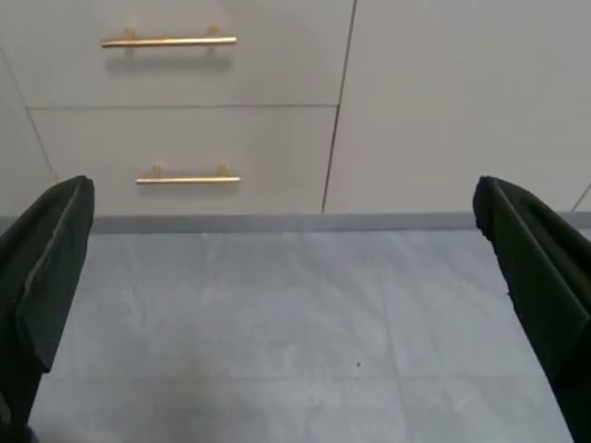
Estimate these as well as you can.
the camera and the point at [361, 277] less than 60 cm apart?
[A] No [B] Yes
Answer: A
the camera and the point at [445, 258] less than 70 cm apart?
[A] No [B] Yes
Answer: A
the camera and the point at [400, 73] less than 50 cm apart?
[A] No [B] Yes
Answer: A
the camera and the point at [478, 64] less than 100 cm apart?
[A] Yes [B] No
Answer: A
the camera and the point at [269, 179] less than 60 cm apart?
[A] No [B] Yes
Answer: A
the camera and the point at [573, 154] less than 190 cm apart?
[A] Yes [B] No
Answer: A
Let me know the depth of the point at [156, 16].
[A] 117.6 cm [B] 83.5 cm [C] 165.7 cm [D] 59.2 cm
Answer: D
